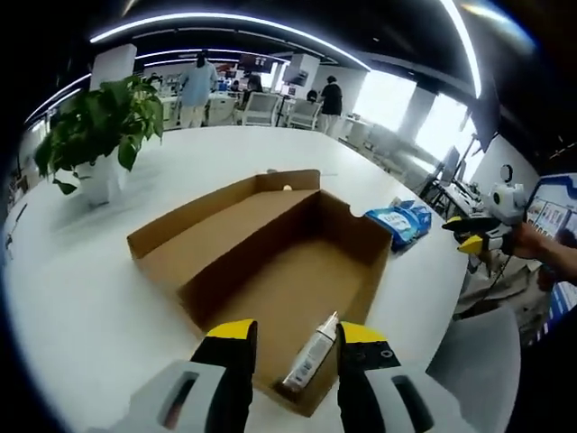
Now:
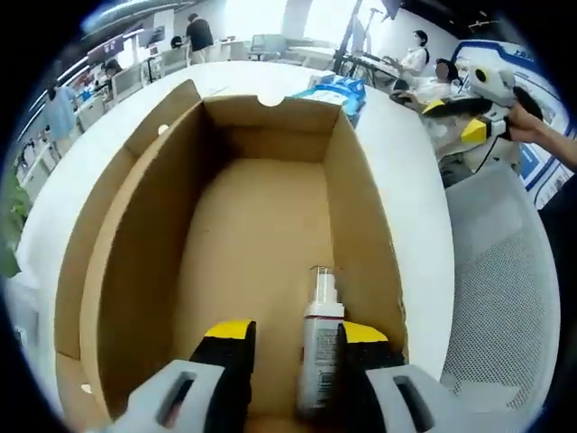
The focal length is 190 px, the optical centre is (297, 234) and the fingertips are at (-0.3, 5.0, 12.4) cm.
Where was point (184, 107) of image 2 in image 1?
[307, 187]
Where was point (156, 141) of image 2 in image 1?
[279, 194]
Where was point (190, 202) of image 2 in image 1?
[278, 246]
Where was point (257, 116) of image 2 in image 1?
[344, 218]
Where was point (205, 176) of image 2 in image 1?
[296, 235]
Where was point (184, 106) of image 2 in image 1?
[307, 187]
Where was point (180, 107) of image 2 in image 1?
[304, 185]
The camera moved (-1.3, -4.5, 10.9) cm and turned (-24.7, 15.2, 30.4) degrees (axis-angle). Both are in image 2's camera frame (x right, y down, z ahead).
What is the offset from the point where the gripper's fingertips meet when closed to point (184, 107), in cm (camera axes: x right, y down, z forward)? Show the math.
Match in image 1: (307, 187)
Lens distortion: too large to triangulate
Depth ≈ 15.5 cm
Right of the camera ≈ -13.1 cm
Down from the camera ≈ -14.7 cm
Offset = (right, down, depth) - fingertips = (-13.1, -14.7, 15.5) - (-0.3, 5.0, 12.4) = (-12.8, -19.7, 3.1) cm
Would closing now pinch that exact spot? no
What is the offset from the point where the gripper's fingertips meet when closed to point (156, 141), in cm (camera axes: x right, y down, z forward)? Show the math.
Match in image 1: (279, 194)
Lens distortion: too large to triangulate
Depth ≈ 15.5 cm
Right of the camera ≈ -16.3 cm
Down from the camera ≈ -10.8 cm
Offset = (right, down, depth) - fingertips = (-16.3, -10.8, 15.5) - (-0.3, 5.0, 12.4) = (-16.0, -15.8, 3.1) cm
Would closing now pinch that exact spot? no
